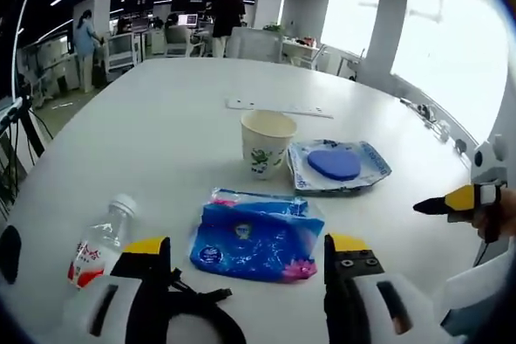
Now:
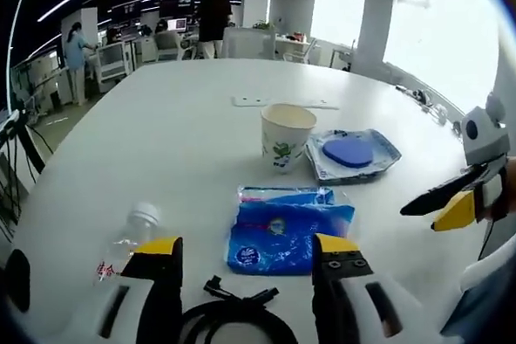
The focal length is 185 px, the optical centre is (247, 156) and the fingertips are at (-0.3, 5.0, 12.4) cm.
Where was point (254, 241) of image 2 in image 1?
[219, 242]
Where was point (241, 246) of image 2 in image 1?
[205, 245]
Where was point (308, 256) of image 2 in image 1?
[270, 263]
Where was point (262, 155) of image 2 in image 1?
[242, 160]
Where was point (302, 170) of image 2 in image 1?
[281, 178]
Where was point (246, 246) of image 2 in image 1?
[210, 246]
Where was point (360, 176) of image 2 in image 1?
[342, 190]
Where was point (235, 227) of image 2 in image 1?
[202, 226]
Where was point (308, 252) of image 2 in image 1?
[271, 259]
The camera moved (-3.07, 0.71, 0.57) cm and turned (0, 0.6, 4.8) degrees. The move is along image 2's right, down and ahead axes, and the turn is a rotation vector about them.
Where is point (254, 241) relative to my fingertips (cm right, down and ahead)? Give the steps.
Match in image 1: (219, 242)
Lens distortion: too large to triangulate
Estimated depth ≈ 16.8 cm
Right of the camera ≈ 0.7 cm
Down from the camera ≈ 8.3 cm
Offset = (right, down, depth) − fingertips = (0.7, 8.3, 16.8) − (-0.3, 5.0, 12.4) = (1.0, 3.3, 4.4) cm
Would closing now pinch that exact spot? no
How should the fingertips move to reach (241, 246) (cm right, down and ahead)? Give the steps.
Match in image 1: (205, 245)
Lens distortion: too large to triangulate
Estimated depth ≈ 16.3 cm
Right of the camera ≈ -0.7 cm
Down from the camera ≈ 8.7 cm
Offset = (right, down, depth) − fingertips = (-0.7, 8.7, 16.3) − (-0.3, 5.0, 12.4) = (-0.4, 3.7, 3.9) cm
Would closing now pinch that exact spot? no
